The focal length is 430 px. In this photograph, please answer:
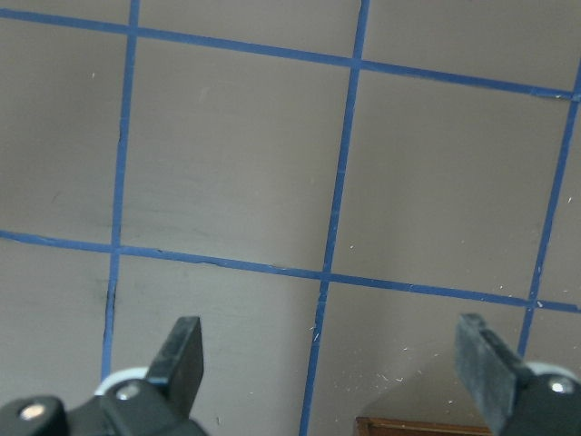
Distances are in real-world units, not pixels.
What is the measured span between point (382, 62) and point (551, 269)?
0.303m

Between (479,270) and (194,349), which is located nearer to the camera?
(194,349)

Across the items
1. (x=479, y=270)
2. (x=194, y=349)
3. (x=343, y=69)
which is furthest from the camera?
(x=479, y=270)

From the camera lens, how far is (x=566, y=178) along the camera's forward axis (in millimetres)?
473

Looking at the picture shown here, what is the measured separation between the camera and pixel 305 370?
0.496 meters

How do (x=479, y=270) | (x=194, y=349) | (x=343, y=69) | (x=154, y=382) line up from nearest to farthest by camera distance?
(x=154, y=382)
(x=194, y=349)
(x=343, y=69)
(x=479, y=270)

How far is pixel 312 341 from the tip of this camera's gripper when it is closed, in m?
0.349

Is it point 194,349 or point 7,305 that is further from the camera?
point 7,305

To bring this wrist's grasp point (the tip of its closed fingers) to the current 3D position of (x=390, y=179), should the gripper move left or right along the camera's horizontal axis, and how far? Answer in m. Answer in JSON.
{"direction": "right", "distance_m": 0.092}

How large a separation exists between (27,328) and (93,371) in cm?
9.0

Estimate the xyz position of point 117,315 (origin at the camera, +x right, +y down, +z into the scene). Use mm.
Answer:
(-206, 113, 486)

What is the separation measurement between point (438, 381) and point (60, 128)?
51.5cm

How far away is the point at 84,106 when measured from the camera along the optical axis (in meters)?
0.456

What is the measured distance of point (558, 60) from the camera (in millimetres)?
456

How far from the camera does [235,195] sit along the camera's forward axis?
1.542ft

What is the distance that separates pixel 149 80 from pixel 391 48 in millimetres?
261

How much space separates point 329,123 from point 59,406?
1.322 feet

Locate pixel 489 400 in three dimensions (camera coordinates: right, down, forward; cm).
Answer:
(5.2, 5.0, 11.6)

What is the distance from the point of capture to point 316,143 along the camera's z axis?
464 millimetres

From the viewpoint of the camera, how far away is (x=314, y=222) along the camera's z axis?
0.475 m

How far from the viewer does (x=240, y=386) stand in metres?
0.498

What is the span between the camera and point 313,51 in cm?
45.2

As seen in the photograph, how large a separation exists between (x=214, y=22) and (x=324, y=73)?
127 millimetres

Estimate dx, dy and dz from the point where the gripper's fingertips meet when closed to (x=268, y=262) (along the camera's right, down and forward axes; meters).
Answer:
(-0.045, 0.013, 0.321)

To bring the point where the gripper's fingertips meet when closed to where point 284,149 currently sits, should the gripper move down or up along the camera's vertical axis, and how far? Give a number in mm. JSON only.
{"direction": "up", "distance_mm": 113}

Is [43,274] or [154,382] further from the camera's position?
[43,274]

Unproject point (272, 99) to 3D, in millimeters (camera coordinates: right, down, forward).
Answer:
(-27, -127, 458)
